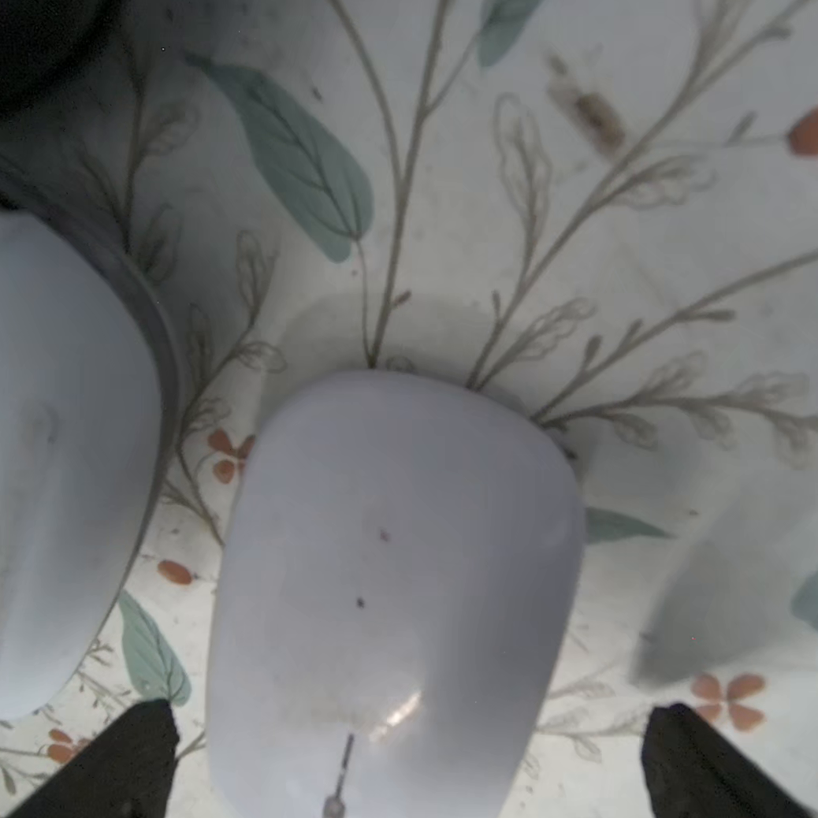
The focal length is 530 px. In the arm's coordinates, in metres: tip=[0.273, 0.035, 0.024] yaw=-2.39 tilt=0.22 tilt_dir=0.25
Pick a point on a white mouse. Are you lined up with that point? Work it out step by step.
White mouse: pixel (392, 620)
Going straight down, the gripper lands at: (417, 732)
Gap right in the image ≈ -0.004 m
Gap up in the image ≈ 0.025 m
Image right, in the arm's axes = (cos(yaw), sin(yaw)) = (cos(-2.39), sin(-2.39)) = (-0.731, -0.683)
Image up, in the arm's axes = (-sin(yaw), cos(yaw)) = (0.683, -0.731)
Move = gap right × image right + gap up × image up = -0.004 × (-0.731, -0.683) + 0.025 × (0.683, -0.731) = (0.020, -0.016) m
Goal = tip + move = (0.273, 0.035) + (0.020, -0.016) = (0.293, 0.019) m
Distance to move = √(0.020² + (-0.016)²) = 0.026 m
Lined up (within 0.02 m)? 0.026 ≥ 0.02, so no
